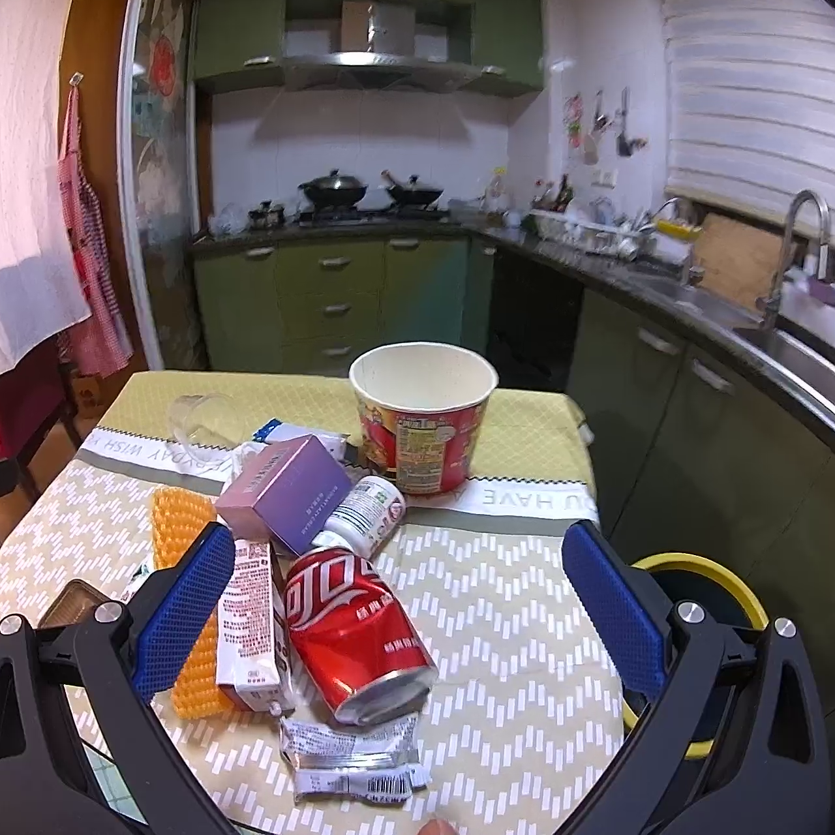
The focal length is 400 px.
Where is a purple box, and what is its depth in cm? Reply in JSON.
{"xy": [293, 496], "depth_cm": 27.3}
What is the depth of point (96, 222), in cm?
88.9
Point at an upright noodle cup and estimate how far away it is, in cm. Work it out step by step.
Pixel: (423, 425)
Edges: (355, 395), (478, 434)
Size in pixels = √((478 - 355)² + (434 - 395)²) = 129 px
Physical size ≈ 11.1 cm
Distance = focal length × physical size / size in pixels = 400 × 11.1 / 129 = 34.4 cm
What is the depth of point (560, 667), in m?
0.222
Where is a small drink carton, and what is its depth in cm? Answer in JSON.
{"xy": [254, 633], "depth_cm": 20.2}
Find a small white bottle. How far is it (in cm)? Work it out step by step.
Pixel: (368, 513)
Edges: (339, 504), (388, 541)
Size in pixels = √((388 - 339)² + (541 - 504)²) = 61 px
Physical size ≈ 4.9 cm
Distance = focal length × physical size / size in pixels = 400 × 4.9 / 61 = 32.1 cm
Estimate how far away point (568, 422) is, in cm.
45.7
